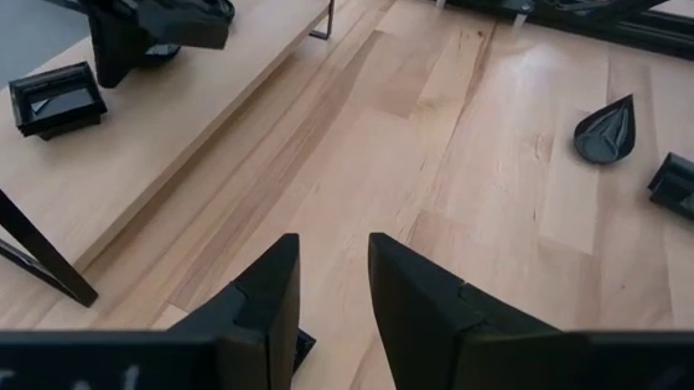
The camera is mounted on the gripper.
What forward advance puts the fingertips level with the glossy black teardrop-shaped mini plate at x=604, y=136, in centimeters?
28.0 cm
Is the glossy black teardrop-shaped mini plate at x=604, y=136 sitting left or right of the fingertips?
Right
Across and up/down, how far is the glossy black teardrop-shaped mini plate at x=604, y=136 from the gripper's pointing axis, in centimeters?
Right 28.1 cm; down 3.2 cm
